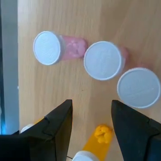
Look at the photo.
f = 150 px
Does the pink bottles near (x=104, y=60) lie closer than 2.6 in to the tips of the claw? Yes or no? Yes
